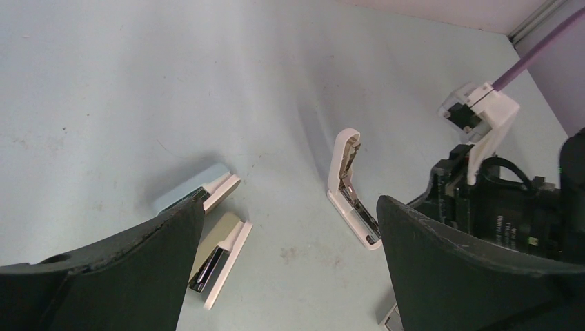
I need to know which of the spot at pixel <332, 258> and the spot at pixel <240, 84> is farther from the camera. The spot at pixel <240, 84>.
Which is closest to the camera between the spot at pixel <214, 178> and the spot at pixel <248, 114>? The spot at pixel <214, 178>.
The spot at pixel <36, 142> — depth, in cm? 35.0cm.
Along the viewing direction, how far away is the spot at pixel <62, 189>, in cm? 33.6cm.
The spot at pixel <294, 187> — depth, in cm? 42.2cm.
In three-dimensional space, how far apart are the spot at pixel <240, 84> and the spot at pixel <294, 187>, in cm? 19.1cm.
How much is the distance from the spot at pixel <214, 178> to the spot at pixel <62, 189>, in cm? 17.0cm.
